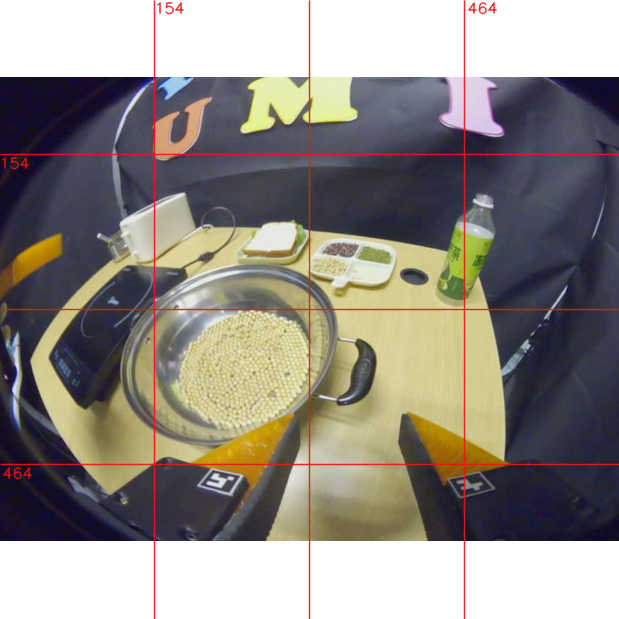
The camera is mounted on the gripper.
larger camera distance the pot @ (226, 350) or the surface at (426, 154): The surface at (426, 154)
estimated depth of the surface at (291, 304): 340 mm
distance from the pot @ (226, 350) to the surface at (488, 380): 372 mm
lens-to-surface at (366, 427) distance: 241 mm
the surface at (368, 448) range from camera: 220 mm
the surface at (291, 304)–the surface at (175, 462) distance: 283 mm
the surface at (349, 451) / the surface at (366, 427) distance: 39 mm
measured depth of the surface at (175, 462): 69 mm
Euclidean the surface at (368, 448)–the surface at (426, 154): 720 mm
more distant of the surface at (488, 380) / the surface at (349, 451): The surface at (488, 380)
